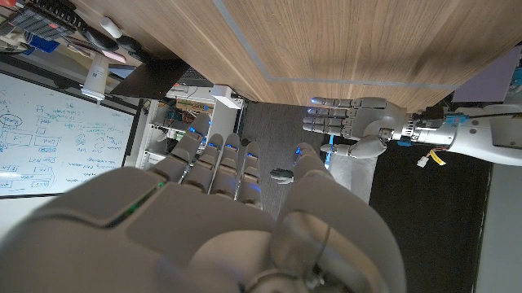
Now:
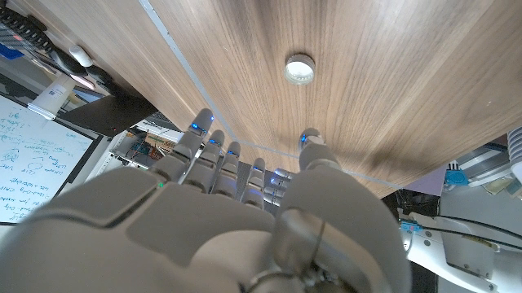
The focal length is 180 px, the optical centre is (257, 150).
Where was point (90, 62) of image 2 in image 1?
[119, 32]
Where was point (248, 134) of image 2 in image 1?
[282, 68]
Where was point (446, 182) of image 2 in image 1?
[513, 83]
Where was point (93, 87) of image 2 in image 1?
[125, 60]
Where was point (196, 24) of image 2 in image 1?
out of view
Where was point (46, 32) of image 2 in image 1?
[75, 10]
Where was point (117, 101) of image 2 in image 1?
[149, 68]
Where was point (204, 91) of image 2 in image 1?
[236, 28]
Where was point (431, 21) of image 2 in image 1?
out of view
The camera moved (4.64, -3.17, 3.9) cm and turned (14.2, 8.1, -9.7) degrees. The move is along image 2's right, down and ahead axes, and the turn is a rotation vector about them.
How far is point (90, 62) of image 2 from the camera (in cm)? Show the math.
In image 1: (119, 32)
Lens distortion: small, but non-square pixels can throw off triangulation
Depth ≈ 56.4 cm
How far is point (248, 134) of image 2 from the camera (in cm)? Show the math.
In image 1: (282, 68)
Lens distortion: small, but non-square pixels can throw off triangulation
Depth ≈ 50.7 cm
